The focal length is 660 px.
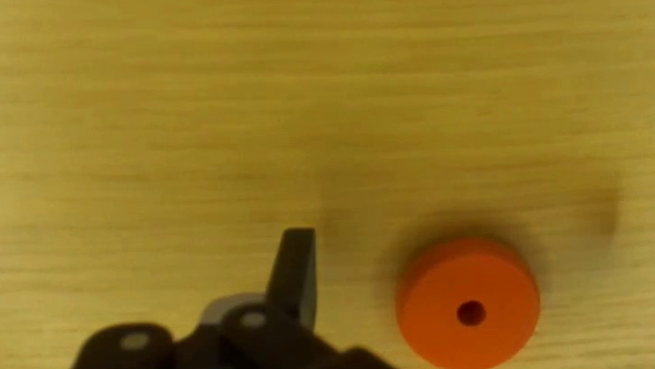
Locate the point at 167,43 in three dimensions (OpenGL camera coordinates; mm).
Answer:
(-37, 33, -155)

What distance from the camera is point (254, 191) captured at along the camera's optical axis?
168mm

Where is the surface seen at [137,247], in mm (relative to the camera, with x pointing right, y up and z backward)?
(-48, -16, -173)

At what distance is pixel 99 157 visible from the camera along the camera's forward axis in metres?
0.165

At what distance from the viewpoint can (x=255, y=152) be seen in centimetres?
16.4

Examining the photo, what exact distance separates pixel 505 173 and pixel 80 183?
105 mm

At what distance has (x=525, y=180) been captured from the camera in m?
0.166

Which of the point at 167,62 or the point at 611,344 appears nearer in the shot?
the point at 167,62

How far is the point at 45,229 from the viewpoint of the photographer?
0.561 ft

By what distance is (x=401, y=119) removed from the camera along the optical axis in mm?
161

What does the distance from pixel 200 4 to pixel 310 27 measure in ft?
0.083

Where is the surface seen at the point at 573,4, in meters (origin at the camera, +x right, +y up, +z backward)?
(0.058, 0.042, -0.151)

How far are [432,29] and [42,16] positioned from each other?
0.089m

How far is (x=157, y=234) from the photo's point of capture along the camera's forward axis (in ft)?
0.563

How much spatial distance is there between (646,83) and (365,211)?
76 mm

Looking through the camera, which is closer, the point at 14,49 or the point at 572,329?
the point at 14,49

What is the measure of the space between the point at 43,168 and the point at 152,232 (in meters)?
0.030

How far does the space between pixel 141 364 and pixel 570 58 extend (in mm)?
116

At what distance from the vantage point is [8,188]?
16.7 cm

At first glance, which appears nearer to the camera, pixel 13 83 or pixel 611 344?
pixel 13 83

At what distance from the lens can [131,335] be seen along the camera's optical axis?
10.9 cm
